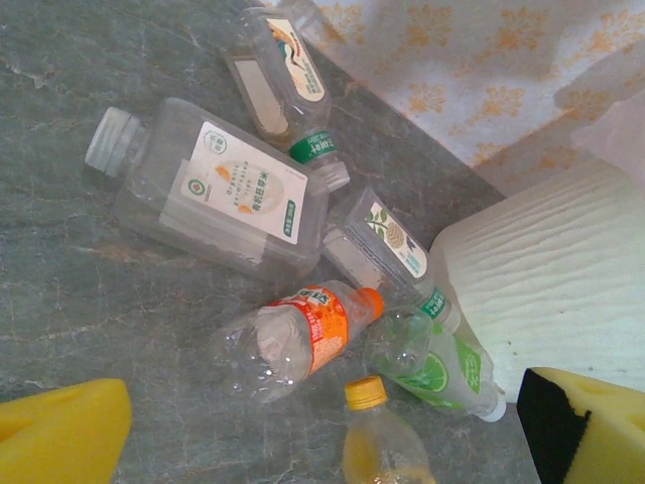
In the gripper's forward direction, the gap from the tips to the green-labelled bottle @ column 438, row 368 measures 7.2 inches.
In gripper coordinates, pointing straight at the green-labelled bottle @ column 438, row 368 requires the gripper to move down.
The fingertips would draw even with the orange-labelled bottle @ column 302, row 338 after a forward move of 5.2 inches.
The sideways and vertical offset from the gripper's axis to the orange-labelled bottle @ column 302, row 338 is 0.5 inches left and 3.7 inches down.
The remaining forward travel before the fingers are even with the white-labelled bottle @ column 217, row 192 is 6.9 inches.
